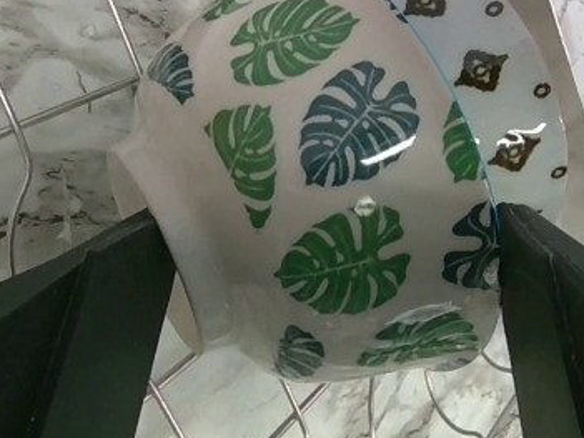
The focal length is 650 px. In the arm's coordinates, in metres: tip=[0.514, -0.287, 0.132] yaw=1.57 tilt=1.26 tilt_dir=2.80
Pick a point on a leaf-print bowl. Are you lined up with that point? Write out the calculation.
Leaf-print bowl: pixel (296, 142)
Spot straight below the gripper: (332, 216)
Error right in the picture ≈ -0.023 m
Error up in the picture ≈ 0.011 m
Picture right, in the arm's axes = (cos(yaw), sin(yaw)) = (cos(1.57), sin(1.57)) = (0.001, 1.000)
Picture up, in the arm's axes = (-sin(yaw), cos(yaw)) = (-1.000, 0.001)
Move = error right × picture right + error up × picture up = -0.023 × (0.001, 1.000) + 0.011 × (-1.000, 0.001) = (-0.011, -0.023) m
Goal = tip + move = (0.514, -0.287) + (-0.011, -0.023) = (0.503, -0.310) m
Length of the move = √((-0.011)² + (-0.023)²) = 0.025 m
Lined up (within 0.02 m)? 0.025 ≥ 0.02, so no
